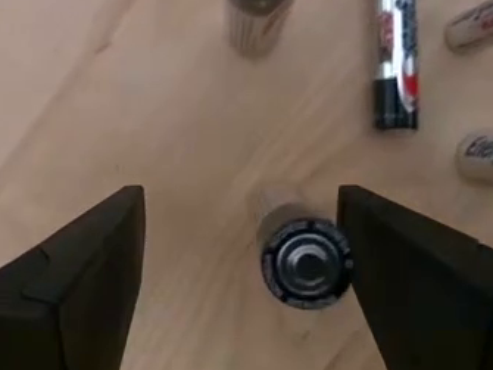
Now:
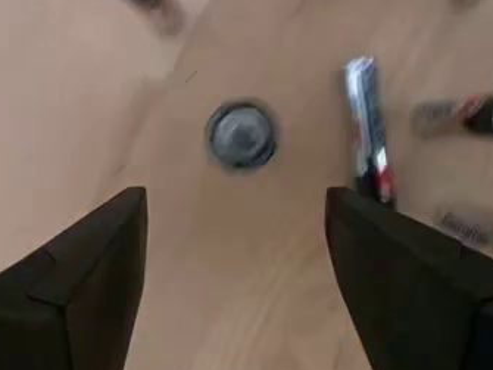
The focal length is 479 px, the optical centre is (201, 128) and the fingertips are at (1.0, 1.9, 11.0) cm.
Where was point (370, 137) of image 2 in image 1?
[401, 33]
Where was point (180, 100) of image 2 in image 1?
out of view
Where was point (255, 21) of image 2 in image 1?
out of view
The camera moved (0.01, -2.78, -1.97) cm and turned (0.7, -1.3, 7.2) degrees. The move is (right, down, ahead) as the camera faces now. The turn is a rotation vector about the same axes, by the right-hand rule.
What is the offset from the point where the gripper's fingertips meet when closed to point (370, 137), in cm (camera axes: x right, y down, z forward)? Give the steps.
In image 1: (401, 33)
Lens distortion: small
Without the rotation = (401, 33) rotated by (-0.7, 1.3, -7.2) degrees = (400, 13)
Disparity in y = 13 − 137 = -124 px
Pixels from centre = 13 − 128 = -115 px
Depth = (focal length × move down − pixels from centre × move ahead) / disparity = (479 × (-2.78) − (-115) × (-1.97)) / (-124) = (-1331.62 − 226.55) / (-124) = -1558.17 / (-124) = 12.6 cm
Right of the camera = (x − centre x) × depth / focal length = (370 − 201) × 12.6 / 479 = 4.4 cm
Down from the camera = (y − centre y) × depth / focal length = (137 − 128) × 12.6 / 479 = 0.2 cm
From the fingertips = (right, down, depth) − fingertips = (4.4, 0.2, 12.6) − (1.0, 1.9, 11.0) = (3.4, -1.7, 1.6) cm
Would closing now pinch that exact spot? no
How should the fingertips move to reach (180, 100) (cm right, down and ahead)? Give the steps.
In image 1: out of view, so can't triangulate
Depth ≈ 13.9 cm
Right of the camera = (x − centre x) × depth / focal length = (180 − 201) × 13.9 / 479 = -0.6 cm
Down from the camera = (y − centre y) × depth / focal length = (100 − 128) × 13.9 / 479 = -0.8 cm
From the fingertips = (right, down, depth) − fingertips = (-0.6, -0.8, 13.9) − (1.0, 1.9, 11.0) = (-1.6, -2.7, 2.9) cm
Would closing now pinch that exact spot? no
